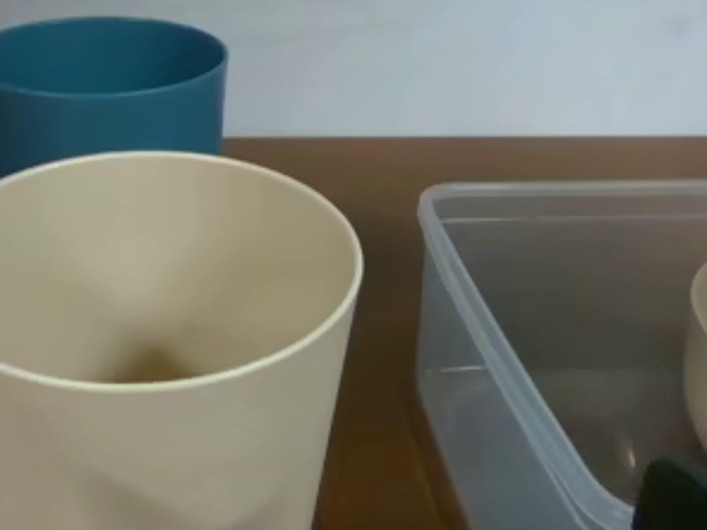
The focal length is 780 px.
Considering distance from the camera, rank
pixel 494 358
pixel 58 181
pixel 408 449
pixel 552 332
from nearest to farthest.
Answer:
1. pixel 58 181
2. pixel 494 358
3. pixel 408 449
4. pixel 552 332

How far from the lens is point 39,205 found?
18.1 centimetres

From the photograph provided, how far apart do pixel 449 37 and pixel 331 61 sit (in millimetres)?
97

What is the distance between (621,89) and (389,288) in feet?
1.15

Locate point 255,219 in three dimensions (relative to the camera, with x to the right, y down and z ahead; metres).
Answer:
(-0.025, -0.012, 0.194)

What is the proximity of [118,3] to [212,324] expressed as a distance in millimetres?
433

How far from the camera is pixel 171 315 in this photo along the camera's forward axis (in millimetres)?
214

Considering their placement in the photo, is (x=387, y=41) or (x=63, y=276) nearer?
(x=63, y=276)

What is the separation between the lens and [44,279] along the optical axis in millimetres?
190

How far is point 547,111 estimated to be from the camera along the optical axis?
2.260 feet

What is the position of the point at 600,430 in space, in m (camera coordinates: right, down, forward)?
(0.112, 0.076, 0.375)

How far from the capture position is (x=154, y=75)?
0.30 meters

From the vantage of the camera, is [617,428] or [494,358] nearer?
[494,358]

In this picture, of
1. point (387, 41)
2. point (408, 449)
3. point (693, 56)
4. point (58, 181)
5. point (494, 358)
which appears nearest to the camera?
point (58, 181)

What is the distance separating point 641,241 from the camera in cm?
37.4

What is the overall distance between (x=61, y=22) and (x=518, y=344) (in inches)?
10.04

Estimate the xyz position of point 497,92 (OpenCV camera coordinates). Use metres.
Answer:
(0.120, -0.147, 0.669)

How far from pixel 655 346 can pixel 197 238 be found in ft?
0.94

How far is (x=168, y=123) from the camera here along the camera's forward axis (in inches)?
9.70

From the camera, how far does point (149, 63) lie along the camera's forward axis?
303 mm

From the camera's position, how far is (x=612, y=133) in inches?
28.06

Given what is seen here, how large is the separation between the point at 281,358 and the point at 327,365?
0.054 ft
